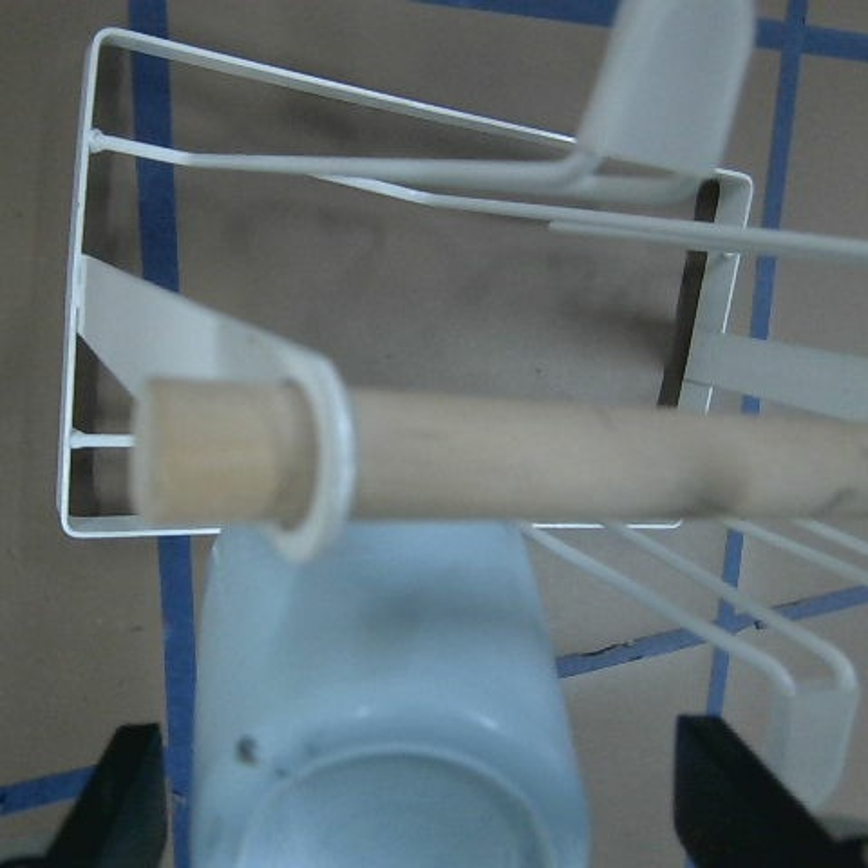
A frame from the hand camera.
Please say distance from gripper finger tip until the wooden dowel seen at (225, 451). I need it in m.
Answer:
0.11 meters.
